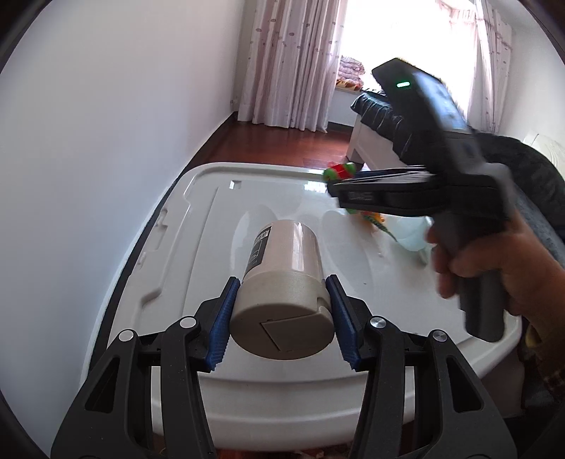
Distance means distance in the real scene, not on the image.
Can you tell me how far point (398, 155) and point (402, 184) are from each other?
0.815 metres

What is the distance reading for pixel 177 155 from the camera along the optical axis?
81.9cm

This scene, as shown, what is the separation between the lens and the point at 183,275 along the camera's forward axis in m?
0.227

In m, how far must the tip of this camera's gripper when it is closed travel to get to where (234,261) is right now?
0.138

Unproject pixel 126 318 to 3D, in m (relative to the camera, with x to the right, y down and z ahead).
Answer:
(-0.162, 0.092, 0.166)

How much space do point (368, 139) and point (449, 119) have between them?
3.993ft

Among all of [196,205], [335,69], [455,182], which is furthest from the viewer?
[335,69]

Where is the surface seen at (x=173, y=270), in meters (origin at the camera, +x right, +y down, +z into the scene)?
(-0.129, 0.049, 0.228)

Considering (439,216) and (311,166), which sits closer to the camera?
(439,216)

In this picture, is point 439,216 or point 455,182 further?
point 439,216

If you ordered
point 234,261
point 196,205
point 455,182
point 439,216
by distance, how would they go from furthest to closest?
point 196,205
point 234,261
point 439,216
point 455,182

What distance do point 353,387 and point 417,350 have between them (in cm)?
14.3

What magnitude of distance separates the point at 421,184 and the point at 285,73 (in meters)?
1.859

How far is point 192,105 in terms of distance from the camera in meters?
0.857

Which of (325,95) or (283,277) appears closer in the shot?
(283,277)

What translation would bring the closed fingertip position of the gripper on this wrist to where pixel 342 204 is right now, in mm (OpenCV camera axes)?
(41, -52, 17)

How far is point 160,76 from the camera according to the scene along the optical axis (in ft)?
1.647

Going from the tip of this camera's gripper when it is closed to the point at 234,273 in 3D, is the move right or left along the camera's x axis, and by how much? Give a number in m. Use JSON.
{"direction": "left", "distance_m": 0.057}

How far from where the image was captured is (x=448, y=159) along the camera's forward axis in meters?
0.084

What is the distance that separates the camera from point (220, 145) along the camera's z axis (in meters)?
1.391

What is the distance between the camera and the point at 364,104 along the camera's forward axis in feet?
3.513

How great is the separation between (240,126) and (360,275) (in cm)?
180.7

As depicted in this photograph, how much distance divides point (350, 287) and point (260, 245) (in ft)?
0.542

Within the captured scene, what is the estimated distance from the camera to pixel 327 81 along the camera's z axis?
1535 millimetres

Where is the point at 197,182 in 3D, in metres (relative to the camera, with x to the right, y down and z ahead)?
(-0.158, -0.086, 0.367)

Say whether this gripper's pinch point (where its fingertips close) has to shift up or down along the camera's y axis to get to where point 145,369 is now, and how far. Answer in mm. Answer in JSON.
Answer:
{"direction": "down", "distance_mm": 19}

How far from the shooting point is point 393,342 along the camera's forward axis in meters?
0.063
